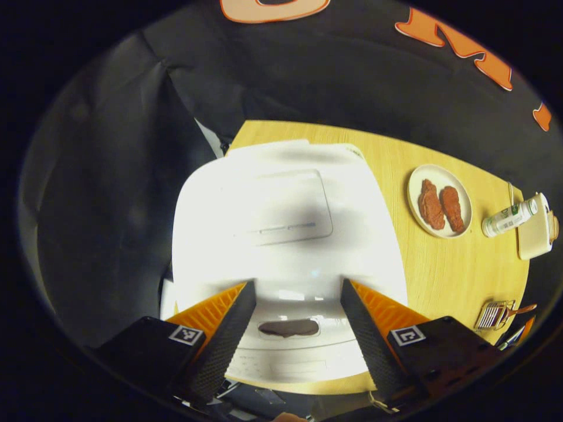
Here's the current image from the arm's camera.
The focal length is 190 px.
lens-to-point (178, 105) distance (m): 0.571
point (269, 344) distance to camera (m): 0.130
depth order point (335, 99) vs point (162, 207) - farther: point (162, 207)
